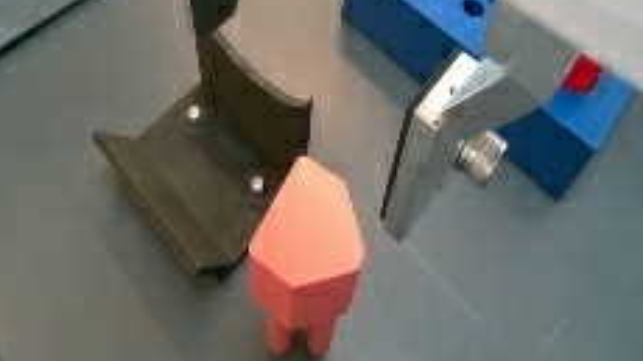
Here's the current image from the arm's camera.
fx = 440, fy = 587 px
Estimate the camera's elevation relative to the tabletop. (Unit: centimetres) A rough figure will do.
28 cm
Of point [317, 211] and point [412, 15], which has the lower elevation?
point [412, 15]
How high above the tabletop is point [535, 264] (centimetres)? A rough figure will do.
0 cm
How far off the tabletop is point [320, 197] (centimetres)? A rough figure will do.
10 cm
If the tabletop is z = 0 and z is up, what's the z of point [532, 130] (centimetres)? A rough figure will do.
3 cm
